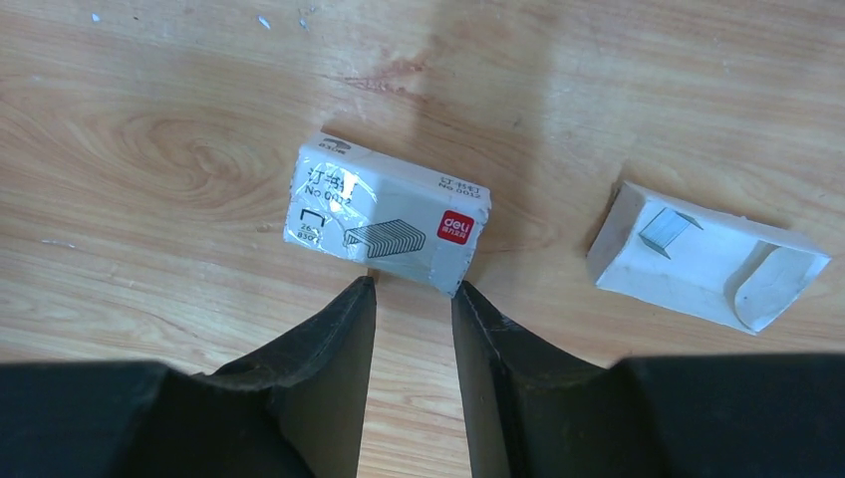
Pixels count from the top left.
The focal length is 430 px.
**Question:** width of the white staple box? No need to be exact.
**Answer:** About 32 mm.

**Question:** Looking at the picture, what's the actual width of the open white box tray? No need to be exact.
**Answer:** About 31 mm.

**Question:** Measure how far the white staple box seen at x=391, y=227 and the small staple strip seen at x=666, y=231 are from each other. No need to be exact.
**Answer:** About 83 mm.

